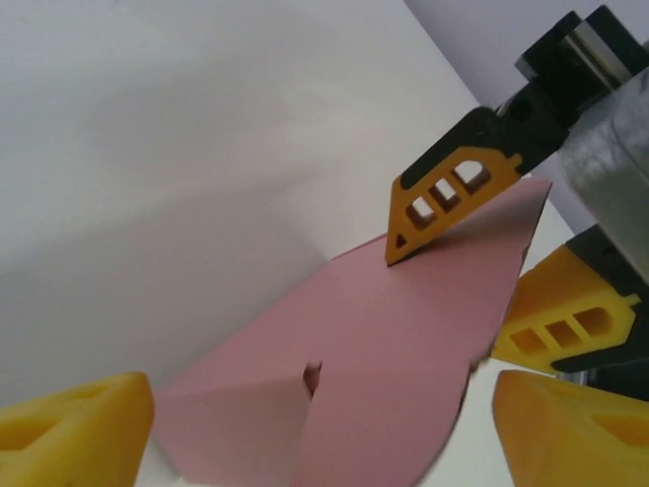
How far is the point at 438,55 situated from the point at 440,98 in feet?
0.42

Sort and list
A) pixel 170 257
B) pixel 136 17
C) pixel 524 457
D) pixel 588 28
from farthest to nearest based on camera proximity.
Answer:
1. pixel 136 17
2. pixel 170 257
3. pixel 588 28
4. pixel 524 457

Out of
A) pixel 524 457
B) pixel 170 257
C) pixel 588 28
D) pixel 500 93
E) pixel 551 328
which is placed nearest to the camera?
pixel 524 457

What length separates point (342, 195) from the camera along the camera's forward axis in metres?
0.32

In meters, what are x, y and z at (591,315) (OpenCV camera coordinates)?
(0.087, 0.023, 0.126)

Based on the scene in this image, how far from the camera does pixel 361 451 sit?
0.07 m

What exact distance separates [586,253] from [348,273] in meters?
0.10

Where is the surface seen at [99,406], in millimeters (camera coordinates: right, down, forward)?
(-41, 30, 74)

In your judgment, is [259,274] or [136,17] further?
[136,17]

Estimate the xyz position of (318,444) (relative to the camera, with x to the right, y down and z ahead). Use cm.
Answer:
(0.0, 4.2, 8.2)

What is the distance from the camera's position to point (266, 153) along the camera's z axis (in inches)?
11.16

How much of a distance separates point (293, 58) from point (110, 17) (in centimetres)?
15.6

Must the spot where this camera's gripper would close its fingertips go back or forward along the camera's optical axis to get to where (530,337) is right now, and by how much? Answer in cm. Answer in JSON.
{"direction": "forward", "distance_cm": 5.0}

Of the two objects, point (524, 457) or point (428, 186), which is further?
point (428, 186)

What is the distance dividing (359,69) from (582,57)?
347mm

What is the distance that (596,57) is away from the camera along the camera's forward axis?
10.8 cm

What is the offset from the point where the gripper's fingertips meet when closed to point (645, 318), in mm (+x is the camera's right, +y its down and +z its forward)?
(91, -13, 20)

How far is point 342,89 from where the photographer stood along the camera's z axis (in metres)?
0.39

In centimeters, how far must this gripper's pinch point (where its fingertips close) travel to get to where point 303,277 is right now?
16.2

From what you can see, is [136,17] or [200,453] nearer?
[200,453]

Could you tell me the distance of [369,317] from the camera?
0.12 metres

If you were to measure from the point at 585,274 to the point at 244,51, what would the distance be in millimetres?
294

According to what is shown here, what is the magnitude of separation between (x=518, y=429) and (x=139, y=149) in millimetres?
222

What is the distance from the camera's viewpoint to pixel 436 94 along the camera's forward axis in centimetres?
53.2

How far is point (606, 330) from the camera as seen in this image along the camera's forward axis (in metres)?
0.12

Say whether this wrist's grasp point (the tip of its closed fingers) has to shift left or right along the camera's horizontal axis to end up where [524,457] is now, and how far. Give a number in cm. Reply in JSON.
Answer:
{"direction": "right", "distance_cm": 4.0}

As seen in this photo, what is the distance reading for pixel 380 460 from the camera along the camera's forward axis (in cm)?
7.0
